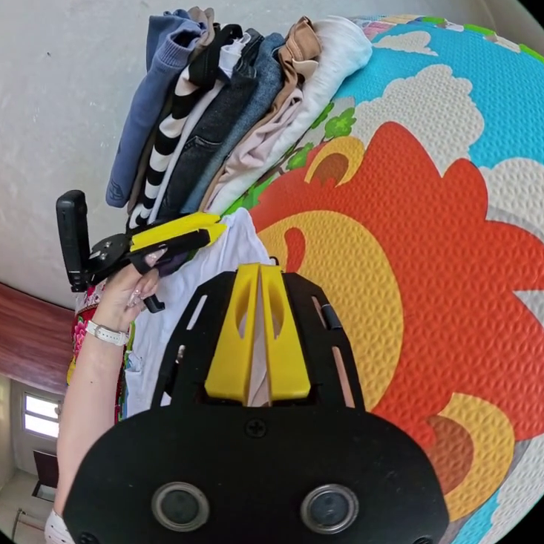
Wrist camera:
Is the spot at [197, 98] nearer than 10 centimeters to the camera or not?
no
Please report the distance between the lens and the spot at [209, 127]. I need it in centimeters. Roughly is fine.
32 centimeters
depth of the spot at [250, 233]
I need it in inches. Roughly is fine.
15 inches
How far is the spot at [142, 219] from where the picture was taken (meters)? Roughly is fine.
0.55 meters
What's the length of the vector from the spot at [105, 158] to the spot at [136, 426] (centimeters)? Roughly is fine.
125 centimeters
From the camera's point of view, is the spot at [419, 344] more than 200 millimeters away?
no
